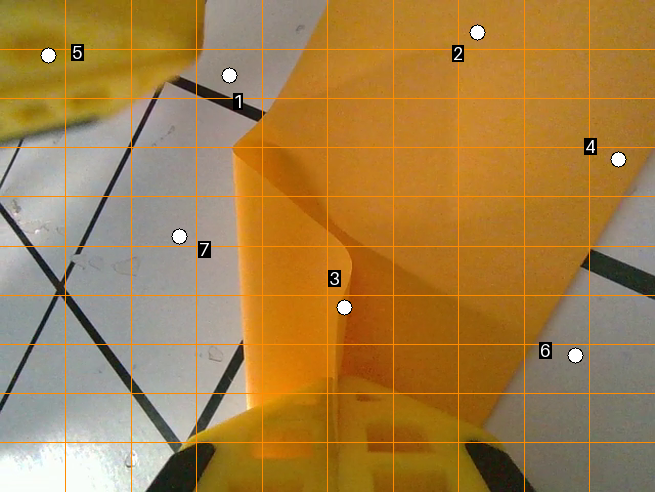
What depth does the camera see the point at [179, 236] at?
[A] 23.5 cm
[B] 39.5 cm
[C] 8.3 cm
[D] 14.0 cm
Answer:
D
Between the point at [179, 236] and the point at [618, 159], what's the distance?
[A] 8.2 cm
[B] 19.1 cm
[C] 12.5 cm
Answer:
C
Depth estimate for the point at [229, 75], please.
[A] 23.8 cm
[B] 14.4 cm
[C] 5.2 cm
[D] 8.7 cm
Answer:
B
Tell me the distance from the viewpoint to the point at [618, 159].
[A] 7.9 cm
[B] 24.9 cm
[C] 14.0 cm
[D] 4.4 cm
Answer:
A
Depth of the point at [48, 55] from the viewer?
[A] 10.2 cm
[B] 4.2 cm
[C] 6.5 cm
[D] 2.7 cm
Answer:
C
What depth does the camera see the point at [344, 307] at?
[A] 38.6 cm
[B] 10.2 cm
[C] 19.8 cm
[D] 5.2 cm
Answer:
B
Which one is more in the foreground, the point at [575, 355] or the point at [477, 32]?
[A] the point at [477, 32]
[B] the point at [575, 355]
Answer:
B
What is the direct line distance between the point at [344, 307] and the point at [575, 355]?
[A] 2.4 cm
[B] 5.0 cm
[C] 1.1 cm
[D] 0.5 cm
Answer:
B
